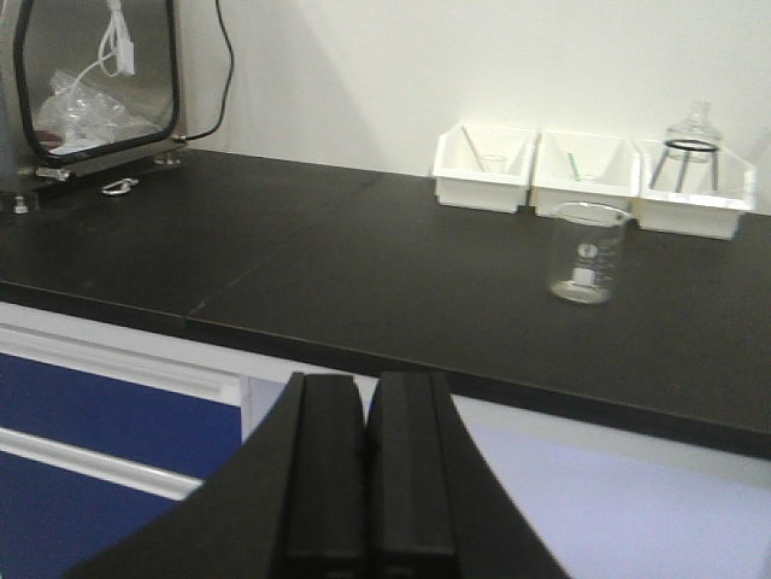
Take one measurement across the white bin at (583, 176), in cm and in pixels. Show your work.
Real size: about 15.4 cm
Endpoints: (534, 172), (638, 181)
Size in pixels = sqrt((638 - 534)^2 + (181 - 172)^2) = 104 px
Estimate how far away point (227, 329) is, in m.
0.581
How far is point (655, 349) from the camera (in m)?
0.559
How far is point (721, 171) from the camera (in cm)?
94.6
